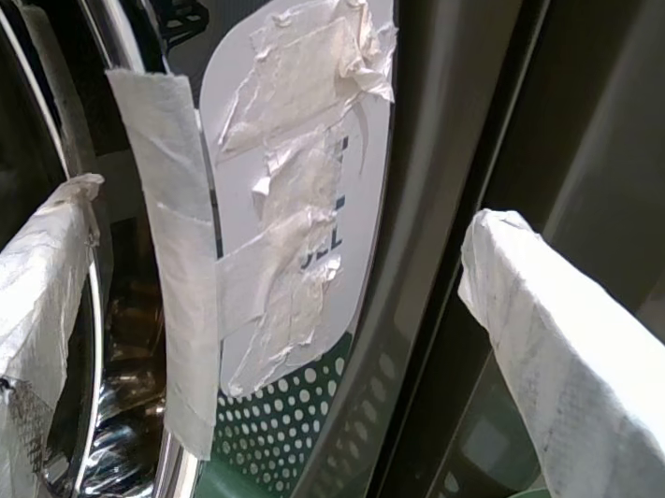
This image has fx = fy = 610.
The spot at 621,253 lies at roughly 27.3 cm from the camera.
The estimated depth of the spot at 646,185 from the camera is 24.9 cm.
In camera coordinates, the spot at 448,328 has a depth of 27.9 cm.
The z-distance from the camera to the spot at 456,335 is 28.4 cm.
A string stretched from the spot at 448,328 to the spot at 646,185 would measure 9.3 cm.
